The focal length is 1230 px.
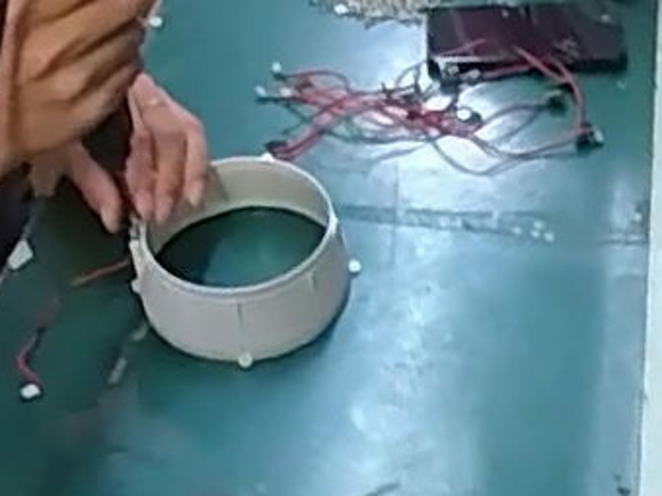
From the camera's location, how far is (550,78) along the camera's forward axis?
89.6cm

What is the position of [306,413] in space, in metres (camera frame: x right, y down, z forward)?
(-0.013, 0.093, 0.704)

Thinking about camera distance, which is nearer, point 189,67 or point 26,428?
point 26,428

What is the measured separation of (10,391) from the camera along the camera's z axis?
73.0 cm

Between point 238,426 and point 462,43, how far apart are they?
0.37 metres

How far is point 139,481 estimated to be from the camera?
0.68m

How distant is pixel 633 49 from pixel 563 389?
0.33 meters

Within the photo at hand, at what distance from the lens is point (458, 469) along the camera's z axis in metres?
0.68

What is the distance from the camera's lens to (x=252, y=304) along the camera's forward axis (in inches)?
28.07

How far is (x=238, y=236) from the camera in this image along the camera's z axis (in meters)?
0.83

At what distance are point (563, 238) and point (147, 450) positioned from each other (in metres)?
0.29

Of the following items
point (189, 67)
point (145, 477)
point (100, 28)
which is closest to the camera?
point (100, 28)

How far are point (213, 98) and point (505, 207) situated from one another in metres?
0.24

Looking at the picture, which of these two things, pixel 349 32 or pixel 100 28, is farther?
pixel 349 32

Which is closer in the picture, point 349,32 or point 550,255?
point 550,255

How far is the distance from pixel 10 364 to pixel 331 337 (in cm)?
18.7

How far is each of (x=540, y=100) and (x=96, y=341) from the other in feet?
1.18

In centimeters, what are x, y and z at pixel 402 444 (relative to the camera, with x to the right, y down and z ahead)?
(4.0, 10.9, 68.8)

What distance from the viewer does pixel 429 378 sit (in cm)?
71.8

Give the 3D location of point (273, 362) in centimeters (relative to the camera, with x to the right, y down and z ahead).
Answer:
(-3.3, 6.7, 73.3)

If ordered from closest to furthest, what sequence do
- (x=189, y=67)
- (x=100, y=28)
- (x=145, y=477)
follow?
1. (x=100, y=28)
2. (x=145, y=477)
3. (x=189, y=67)

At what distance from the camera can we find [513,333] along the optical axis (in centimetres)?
73.7

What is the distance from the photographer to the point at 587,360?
71.4cm
